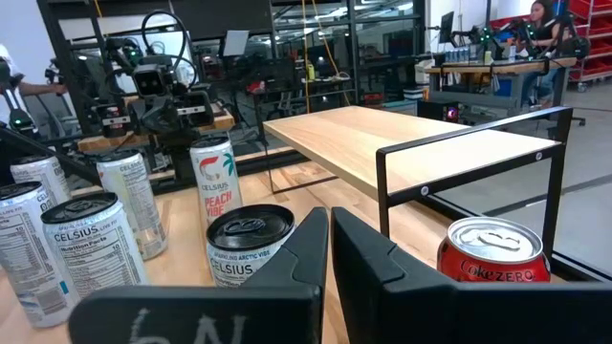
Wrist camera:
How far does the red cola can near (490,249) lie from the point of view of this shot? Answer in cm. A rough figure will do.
20 centimetres

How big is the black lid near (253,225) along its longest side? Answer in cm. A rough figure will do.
6 centimetres

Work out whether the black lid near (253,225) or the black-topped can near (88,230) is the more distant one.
the black-topped can

